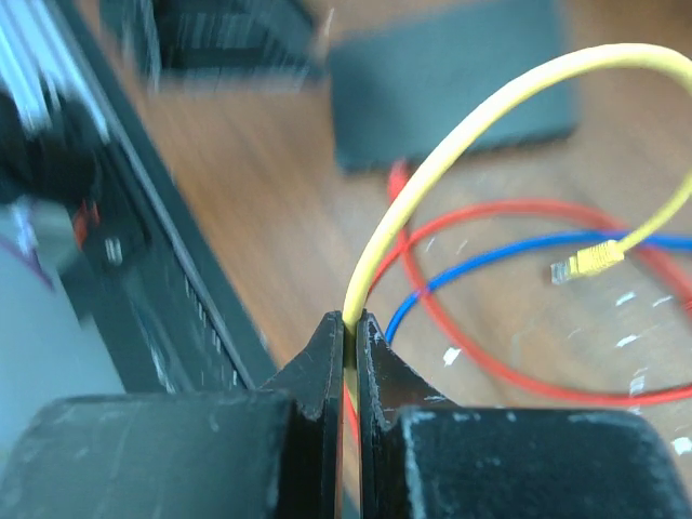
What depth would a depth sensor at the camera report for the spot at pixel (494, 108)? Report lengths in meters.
0.109 meters

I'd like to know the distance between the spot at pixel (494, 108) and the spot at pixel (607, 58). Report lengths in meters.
0.033 meters

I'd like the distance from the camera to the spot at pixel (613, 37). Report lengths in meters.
0.275 meters

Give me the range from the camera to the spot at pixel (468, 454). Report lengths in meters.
0.031 meters

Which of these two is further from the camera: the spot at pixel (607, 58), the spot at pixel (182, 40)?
the spot at pixel (182, 40)

